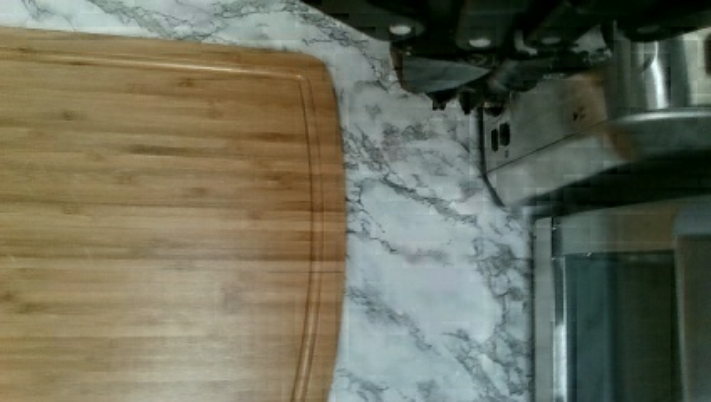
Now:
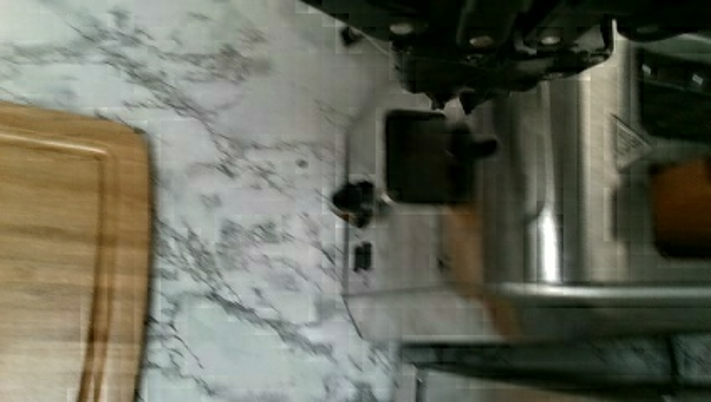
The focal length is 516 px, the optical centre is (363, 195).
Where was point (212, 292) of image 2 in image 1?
[383, 178]
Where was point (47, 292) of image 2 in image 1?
[279, 177]
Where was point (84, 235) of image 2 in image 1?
[297, 137]
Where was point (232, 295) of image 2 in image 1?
[398, 180]
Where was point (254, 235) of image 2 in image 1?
[408, 134]
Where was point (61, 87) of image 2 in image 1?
[257, 32]
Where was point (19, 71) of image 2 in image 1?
[228, 23]
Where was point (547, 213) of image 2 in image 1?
[654, 60]
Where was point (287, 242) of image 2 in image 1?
[433, 138]
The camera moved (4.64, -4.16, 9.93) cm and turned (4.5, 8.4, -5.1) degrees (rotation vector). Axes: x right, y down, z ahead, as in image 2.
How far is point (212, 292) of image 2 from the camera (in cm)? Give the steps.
Match in image 1: (383, 178)
Lens distortion: small
Corrected for the turn = (383, 178) rotated by (-4.5, -8.4, 5.1) degrees = (307, 217)
Disparity in x = 307 - 212 = 95 px
Pixels from centre = 307 - 363 = -56 px
Depth = (focal length * move right - pixels from centre * move ahead) / disparity = (516 * 4.64 - (-56) * 9.93) / 95 = (2394.24 - (-556.08)) / 95 = 2950.32 / 95 = 31.1 cm
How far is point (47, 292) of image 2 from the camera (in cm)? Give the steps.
Match in image 1: (279, 177)
Lens distortion: small
Corrected for the turn = (279, 177) rotated by (-4.5, -8.4, 5.1) degrees = (199, 207)
Disparity in x = 199 - 47 = 152 px
Pixels from centre = 199 - 363 = -164 px
Depth = (focal length * move right - pixels from centre * move ahead) / disparity = (516 * 4.64 - (-164) * 9.93) / 152 = (2394.24 - (-1628.52)) / 152 = 4022.76 / 152 = 26.5 cm
